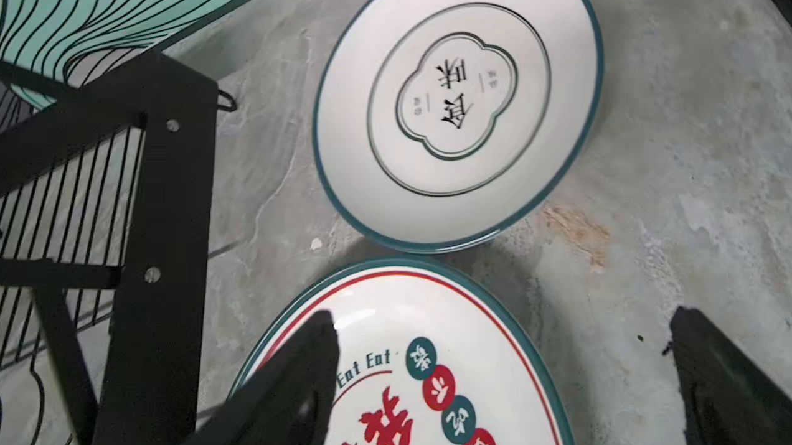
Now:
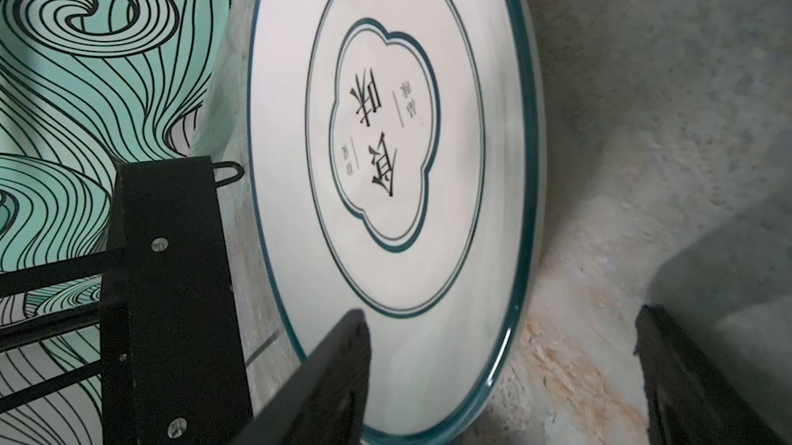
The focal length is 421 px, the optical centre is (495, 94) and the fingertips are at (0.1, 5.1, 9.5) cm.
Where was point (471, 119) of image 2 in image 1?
[537, 98]
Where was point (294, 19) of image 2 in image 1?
[397, 15]
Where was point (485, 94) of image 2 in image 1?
[554, 88]
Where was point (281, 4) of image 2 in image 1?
[394, 2]
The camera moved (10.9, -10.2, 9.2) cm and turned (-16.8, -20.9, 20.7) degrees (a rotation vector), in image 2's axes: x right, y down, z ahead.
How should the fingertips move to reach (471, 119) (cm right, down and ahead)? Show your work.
In image 1: (537, 98)
Lens distortion: small
Without the rotation = (537, 98) rotated by (16.8, 20.9, -20.7) degrees = (683, -83)
Parallax in x = 683 - 471 = 212 px
Pixels from centre = 683 - 495 = 188 px
Depth = (focal length * move right - pixels from centre * move ahead) / parallax = (421 * 10.9 - 188 * 9.2) / 212 = (4588.9 - 1729.6) / 212 = 2859.3 / 212 = 13.5 cm
Right of the camera = (x - centre x) * depth / focal length = (471 - 495) * 13.5 / 421 = -0.8 cm
Down from the camera = (y - centre y) * depth / focal length = (119 - 94) * 13.5 / 421 = 0.8 cm
Offset = (right, down, depth) - fingertips = (-0.8, 0.8, 13.5) - (0.1, 5.1, 9.5) = (-0.9, -4.3, 4.0) cm
Would closing now pinch that exact spot? no
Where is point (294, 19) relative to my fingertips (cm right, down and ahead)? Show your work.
In image 1: (397, 15)
Lens distortion: small
Without the rotation = (397, 15) rotated by (16.8, 20.9, -20.7) degrees = (502, -102)
Parallax in x = 502 - 294 = 208 px
Pixels from centre = 502 - 495 = 7 px
Depth = (focal length * move right - pixels from centre * move ahead) / parallax = (421 * 10.9 - 7 * 9.2) / 208 = (4588.9 - 64.4) / 208 = 4524.5 / 208 = 21.8 cm
Right of the camera: about -10.5 cm
Down from the camera: about -3.6 cm
Offset = (right, down, depth) - fingertips = (-10.5, -3.6, 21.8) - (0.1, 5.1, 9.5) = (-10.6, -8.7, 12.3) cm
Would closing now pinch that exact spot? no
